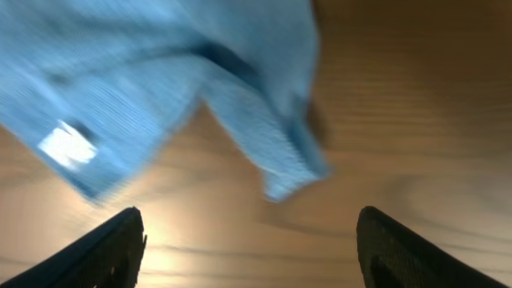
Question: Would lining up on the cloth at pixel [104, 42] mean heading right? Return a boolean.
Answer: false

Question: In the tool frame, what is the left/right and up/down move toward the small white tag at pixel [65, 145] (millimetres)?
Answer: 124 millimetres left, 26 millimetres down

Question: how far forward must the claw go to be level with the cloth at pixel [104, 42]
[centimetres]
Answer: around 10.6 centimetres

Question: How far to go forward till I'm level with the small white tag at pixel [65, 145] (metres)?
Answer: around 0.103 metres

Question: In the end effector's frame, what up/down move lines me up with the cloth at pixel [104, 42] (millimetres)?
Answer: 42 millimetres up

